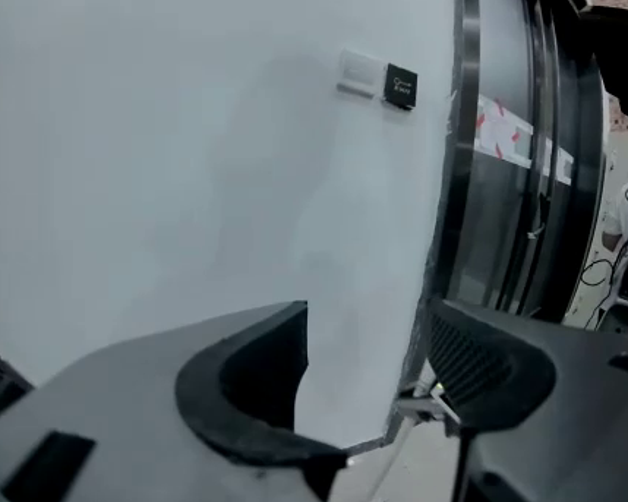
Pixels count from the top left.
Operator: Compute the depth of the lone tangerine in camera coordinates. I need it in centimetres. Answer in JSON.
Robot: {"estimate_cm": null}
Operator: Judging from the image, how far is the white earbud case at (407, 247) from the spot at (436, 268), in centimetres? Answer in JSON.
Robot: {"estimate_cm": null}
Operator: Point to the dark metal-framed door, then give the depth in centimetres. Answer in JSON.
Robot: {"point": [514, 167], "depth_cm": 70.3}
